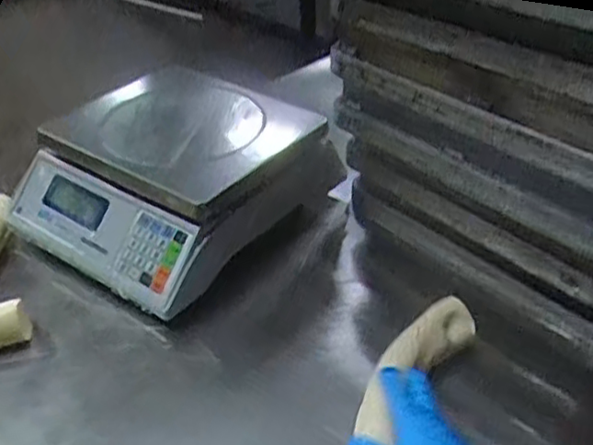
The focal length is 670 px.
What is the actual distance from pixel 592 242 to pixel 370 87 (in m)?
0.271

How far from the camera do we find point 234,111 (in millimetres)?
864

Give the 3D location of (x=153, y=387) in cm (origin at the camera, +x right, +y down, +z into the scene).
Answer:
(-13.3, 15.5, 63.6)

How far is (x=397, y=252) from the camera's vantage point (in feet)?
2.645

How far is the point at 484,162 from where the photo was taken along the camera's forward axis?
62.1 cm

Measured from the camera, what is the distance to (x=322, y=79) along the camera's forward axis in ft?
2.590

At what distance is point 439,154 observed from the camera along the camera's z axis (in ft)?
2.170

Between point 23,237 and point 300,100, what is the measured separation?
14.88 inches

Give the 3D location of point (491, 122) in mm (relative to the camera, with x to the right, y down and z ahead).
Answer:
(172, -88, 581)

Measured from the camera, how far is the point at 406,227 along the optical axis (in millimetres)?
796

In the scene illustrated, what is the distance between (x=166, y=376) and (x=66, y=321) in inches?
5.71

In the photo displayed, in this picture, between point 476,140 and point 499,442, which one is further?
point 499,442

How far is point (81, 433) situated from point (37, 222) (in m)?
0.284

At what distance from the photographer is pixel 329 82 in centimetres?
76.9

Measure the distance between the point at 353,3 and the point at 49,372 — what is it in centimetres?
47.2

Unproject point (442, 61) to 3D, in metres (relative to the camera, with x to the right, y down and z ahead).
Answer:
(0.133, -0.147, 0.605)

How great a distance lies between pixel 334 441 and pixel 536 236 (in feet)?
0.863

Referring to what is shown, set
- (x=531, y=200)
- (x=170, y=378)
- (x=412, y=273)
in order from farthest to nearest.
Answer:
1. (x=412, y=273)
2. (x=170, y=378)
3. (x=531, y=200)

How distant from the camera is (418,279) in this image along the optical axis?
0.793m

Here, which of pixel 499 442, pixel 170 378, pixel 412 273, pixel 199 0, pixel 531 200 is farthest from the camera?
pixel 199 0

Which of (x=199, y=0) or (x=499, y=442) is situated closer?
(x=499, y=442)

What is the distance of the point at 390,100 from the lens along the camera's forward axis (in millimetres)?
679

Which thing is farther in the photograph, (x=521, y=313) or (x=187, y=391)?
(x=521, y=313)
